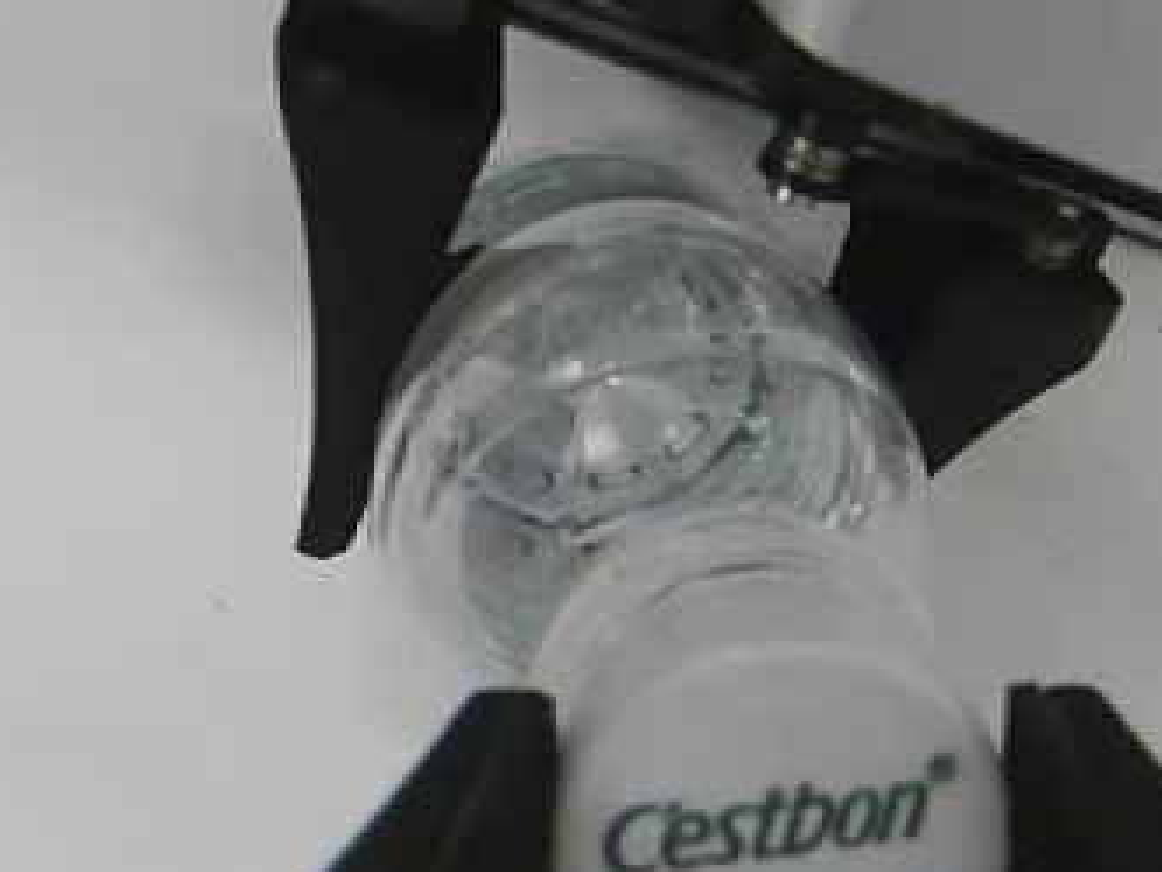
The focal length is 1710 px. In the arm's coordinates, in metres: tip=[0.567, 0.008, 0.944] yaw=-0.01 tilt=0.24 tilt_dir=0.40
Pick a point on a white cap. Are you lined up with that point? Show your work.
White cap: pixel (782, 789)
Spot straight below the gripper: (787, 825)
Gap right in the image ≈ -0.003 m
Gap up in the image ≈ 0.009 m
Image right, in the arm's axes = (cos(yaw), sin(yaw)) = (cos(-0.01), sin(-0.01)) = (1.000, -0.010)
Image up, in the arm's axes = (-sin(yaw), cos(yaw)) = (0.010, 1.000)
Move = gap right × image right + gap up × image up = -0.003 × (1.000, -0.010) + 0.009 × (0.010, 1.000) = (-0.003, 0.009) m
Goal = tip + move = (0.567, 0.008) + (-0.003, 0.009) = (0.564, 0.017) m
Length of the move = √((-0.003)² + 0.009²) = 0.009 m
Lined up (within 0.02 m)? 0.009 < 0.02, so yes
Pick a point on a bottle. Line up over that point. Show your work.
Bottle: pixel (649, 485)
Spot straight below the gripper: (787, 825)
Gap right in the image ≈ -0.001 m
Gap up in the image ≈ 0.008 m
Image right, in the arm's axes = (cos(yaw), sin(yaw)) = (cos(-0.01), sin(-0.01)) = (1.000, -0.010)
Image up, in the arm's axes = (-sin(yaw), cos(yaw)) = (0.010, 1.000)
Move = gap right × image right + gap up × image up = -0.001 × (1.000, -0.010) + 0.008 × (0.010, 1.000) = (-0.001, 0.008) m
Goal = tip + move = (0.567, 0.008) + (-0.001, 0.008) = (0.566, 0.016) m
Length of the move = √((-0.001)² + 0.008²) = 0.008 m
Lined up before moving (within 0.02 m)? 0.008 < 0.02, so yes
